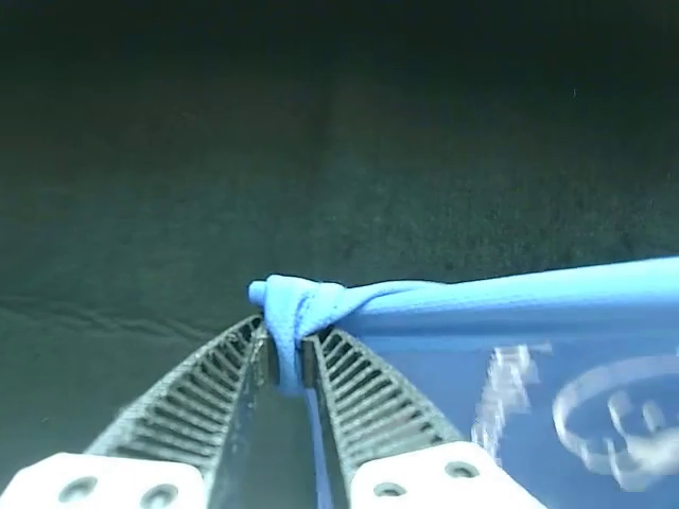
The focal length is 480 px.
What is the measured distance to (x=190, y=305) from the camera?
0.942 feet

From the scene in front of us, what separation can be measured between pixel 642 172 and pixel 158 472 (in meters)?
0.302

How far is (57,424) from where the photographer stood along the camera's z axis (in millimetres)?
279

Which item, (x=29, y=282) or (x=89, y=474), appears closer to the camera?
(x=89, y=474)

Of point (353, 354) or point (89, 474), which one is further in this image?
point (353, 354)

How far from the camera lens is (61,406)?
281 millimetres

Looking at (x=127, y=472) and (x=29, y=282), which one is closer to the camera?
(x=127, y=472)

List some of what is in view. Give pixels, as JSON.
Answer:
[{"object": "blue shirt", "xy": [309, 302]}]

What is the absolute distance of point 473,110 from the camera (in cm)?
30.0

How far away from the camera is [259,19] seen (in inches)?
12.74

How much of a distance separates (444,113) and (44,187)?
260 mm

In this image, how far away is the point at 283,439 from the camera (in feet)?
0.884

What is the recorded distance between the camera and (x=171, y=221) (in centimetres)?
30.0

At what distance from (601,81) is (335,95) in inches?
6.37

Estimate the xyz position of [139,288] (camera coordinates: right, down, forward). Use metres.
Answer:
(-0.113, 0.026, 0.292)

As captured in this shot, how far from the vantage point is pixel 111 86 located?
326 millimetres

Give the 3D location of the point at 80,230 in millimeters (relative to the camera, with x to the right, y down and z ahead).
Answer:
(-155, -10, 304)

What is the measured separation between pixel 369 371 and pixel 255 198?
0.693 ft
